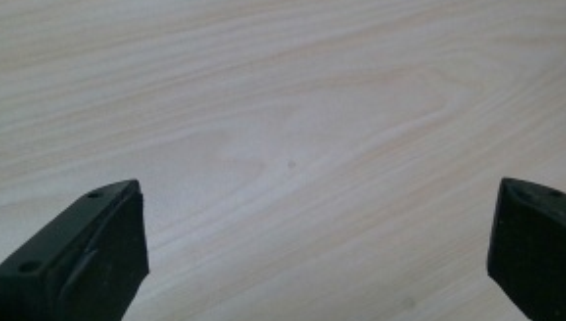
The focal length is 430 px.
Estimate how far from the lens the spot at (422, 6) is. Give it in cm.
Approx. 26.3 centimeters.
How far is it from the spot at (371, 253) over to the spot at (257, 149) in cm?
Approx. 7.3 centimeters.
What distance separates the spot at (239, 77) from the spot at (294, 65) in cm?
Approx. 3.1 centimeters.
